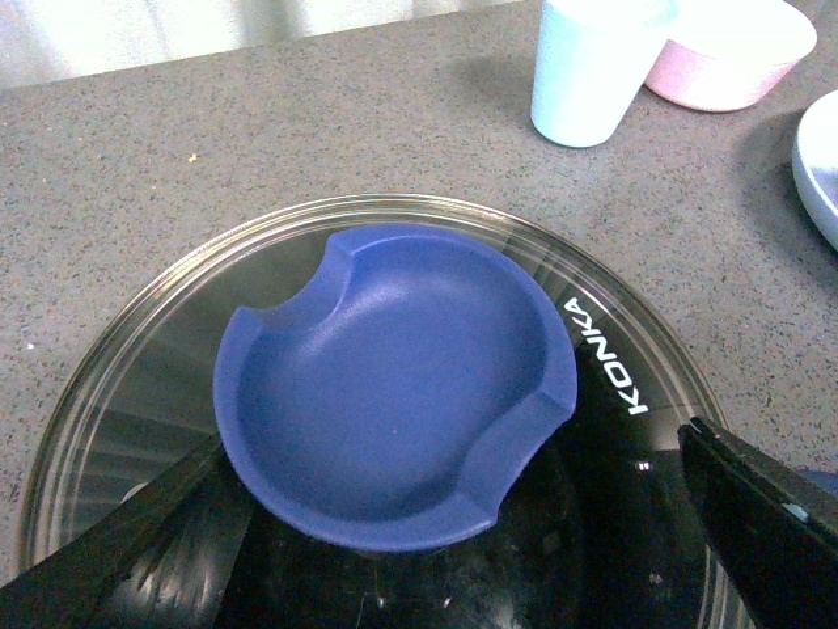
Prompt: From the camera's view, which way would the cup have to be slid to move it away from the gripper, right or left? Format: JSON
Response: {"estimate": "right"}

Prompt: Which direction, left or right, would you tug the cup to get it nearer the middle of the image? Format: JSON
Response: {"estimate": "left"}

